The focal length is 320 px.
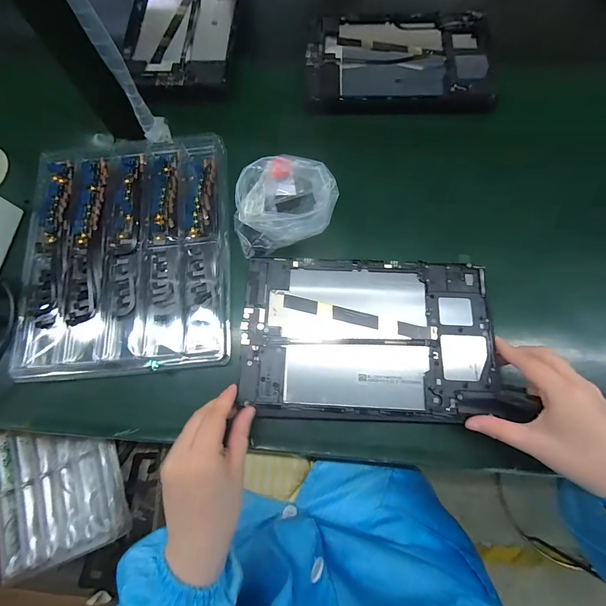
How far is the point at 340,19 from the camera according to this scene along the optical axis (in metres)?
0.426

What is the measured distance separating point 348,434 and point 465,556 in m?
0.217

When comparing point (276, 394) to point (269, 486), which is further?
point (269, 486)

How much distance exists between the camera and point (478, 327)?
0.315 m

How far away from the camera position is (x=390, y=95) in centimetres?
39.4

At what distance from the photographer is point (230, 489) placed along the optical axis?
0.261 m

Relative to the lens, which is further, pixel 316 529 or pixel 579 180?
pixel 579 180

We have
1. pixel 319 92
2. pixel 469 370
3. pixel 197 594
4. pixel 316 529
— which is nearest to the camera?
pixel 197 594

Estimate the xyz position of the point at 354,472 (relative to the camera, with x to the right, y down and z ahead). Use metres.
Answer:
(0.066, 0.224, 0.432)

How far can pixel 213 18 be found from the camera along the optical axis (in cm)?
43.5

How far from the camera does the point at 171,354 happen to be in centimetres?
32.6

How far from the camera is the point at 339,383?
30.6 centimetres

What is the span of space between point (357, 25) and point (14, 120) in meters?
1.034

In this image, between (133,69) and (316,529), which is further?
(133,69)

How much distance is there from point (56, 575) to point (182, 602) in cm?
50.6

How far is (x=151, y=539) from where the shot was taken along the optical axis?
0.926 feet

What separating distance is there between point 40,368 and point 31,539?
425 millimetres

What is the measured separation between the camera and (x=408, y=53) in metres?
0.415

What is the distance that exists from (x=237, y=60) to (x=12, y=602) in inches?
34.42

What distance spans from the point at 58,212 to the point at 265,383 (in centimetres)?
31.3

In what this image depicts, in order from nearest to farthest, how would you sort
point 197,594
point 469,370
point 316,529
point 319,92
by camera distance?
point 197,594, point 469,370, point 316,529, point 319,92

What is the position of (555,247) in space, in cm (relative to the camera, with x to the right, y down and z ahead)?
(39.7, -8.8, 51.3)

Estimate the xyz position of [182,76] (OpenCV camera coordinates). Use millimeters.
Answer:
(-160, -299, 405)
